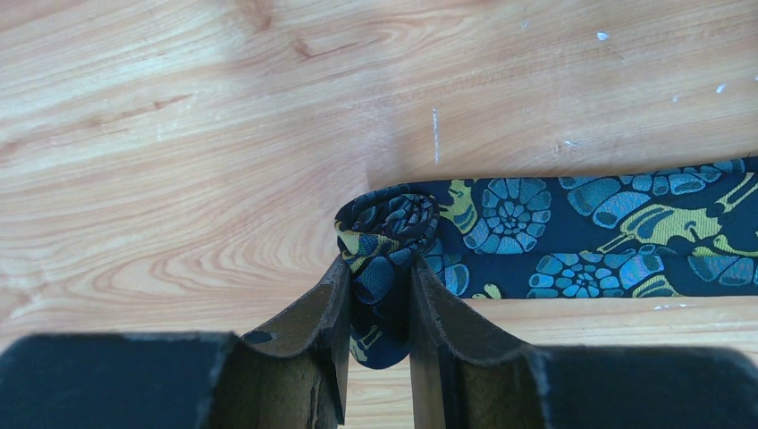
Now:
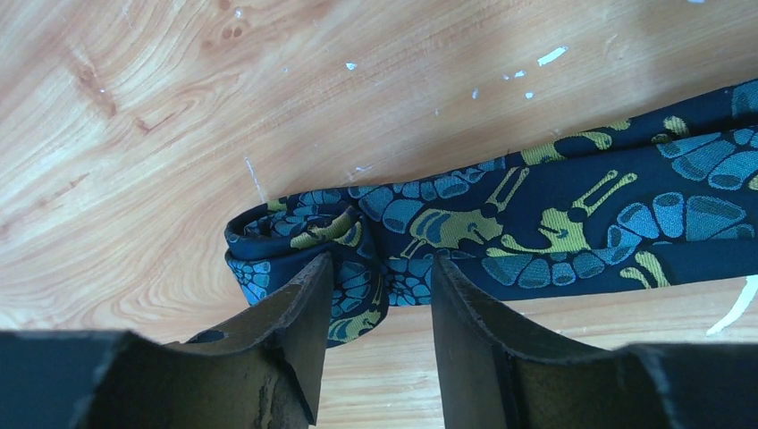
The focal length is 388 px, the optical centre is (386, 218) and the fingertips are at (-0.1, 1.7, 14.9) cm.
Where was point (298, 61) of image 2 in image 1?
[543, 18]
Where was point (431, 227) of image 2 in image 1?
[646, 223]
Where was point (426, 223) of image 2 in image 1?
[643, 219]
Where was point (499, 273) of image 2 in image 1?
[703, 270]
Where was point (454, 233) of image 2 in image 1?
[668, 230]
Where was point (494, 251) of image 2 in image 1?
[701, 250]
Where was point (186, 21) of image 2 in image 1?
out of view
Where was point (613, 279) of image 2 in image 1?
out of view
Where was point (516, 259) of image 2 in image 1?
[722, 259]
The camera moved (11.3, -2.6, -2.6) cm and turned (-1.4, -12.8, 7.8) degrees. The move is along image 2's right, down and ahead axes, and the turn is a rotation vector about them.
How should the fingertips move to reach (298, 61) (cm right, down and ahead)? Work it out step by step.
In image 1: (543, 18)
Lens distortion: small
Without the rotation = (543, 18) rotated by (1.4, 12.8, -7.8) degrees = (624, -48)
Parallax in x = 624 − 298 = 326 px
Pixels from centre = 624 − 386 = 238 px
Depth = (focal length × move right − pixels from centre × move ahead) / parallax = (388 × 11.3 − 238 × (-2.6)) / 326 = (4384.4 − (-618.8)) / 326 = 5003.2 / 326 = 15.3 cm
Right of the camera = (x − centre x) × depth / focal length = (298 − 386) × 15.3 / 388 = -3.5 cm
Down from the camera = (y − centre y) × depth / focal length = (61 − 218) × 15.3 / 388 = -6.2 cm
Offset = (right, down, depth) − fingertips = (-3.5, -6.2, 15.3) − (-0.1, 1.7, 14.9) = (-3.4, -7.9, 0.4) cm
Between the fingers? no
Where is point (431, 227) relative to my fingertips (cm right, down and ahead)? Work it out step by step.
In image 1: (646, 223)
Lens distortion: small
Without the rotation = (646, 223) rotated by (1.4, 12.8, -7.8) degrees = (794, 164)
Parallax in x = 794 − 431 = 363 px
Pixels from centre = 794 − 386 = 408 px
Depth = (focal length × move right − pixels from centre × move ahead) / parallax = (388 × 11.3 − 408 × (-2.6)) / 363 = (4384.4 − (-1060.8)) / 363 = 5445.2 / 363 = 15.0 cm
Right of the camera = (x − centre x) × depth / focal length = (431 − 386) × 15.0 / 388 = 1.7 cm
Down from the camera = (y − centre y) × depth / focal length = (227 − 218) × 15.0 / 388 = 0.3 cm
Offset = (right, down, depth) − fingertips = (1.7, 0.3, 15.0) − (-0.1, 1.7, 14.9) = (1.8, -1.4, 0.1) cm
Between the fingers? maybe
